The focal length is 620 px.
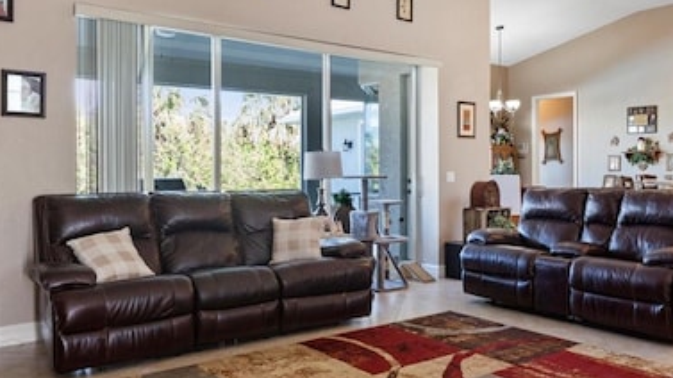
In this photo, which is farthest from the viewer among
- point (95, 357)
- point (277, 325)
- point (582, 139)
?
point (582, 139)

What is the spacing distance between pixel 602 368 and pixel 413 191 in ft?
11.8

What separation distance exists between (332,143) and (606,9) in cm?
544

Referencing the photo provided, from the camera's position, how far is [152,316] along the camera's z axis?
3815mm

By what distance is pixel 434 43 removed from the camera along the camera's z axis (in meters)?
6.74

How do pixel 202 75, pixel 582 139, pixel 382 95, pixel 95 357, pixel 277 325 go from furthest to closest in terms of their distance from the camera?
pixel 582 139 > pixel 382 95 > pixel 202 75 > pixel 277 325 > pixel 95 357

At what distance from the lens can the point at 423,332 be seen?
4401 mm

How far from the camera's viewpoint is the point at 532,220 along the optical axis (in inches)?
210

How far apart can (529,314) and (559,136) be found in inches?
274

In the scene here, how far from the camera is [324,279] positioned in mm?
4477

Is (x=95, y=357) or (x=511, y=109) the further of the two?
(x=511, y=109)

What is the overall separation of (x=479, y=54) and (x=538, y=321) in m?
3.61

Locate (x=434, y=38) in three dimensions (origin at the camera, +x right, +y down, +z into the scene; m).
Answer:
(1.10, -1.68, 6.74)

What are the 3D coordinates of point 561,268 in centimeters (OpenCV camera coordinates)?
(169, 59, 453)

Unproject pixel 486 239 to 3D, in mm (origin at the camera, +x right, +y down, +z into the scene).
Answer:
(1294, 436, 5242)

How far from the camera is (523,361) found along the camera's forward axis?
370 centimetres

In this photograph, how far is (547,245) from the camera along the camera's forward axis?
5.10 metres

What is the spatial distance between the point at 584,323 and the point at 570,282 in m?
0.36

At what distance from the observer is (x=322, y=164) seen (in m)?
5.45

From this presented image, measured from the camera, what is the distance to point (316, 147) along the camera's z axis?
6139 mm

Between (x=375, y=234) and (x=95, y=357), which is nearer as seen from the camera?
(x=95, y=357)

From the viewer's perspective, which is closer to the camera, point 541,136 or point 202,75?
point 202,75

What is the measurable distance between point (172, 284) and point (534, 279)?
8.74 feet
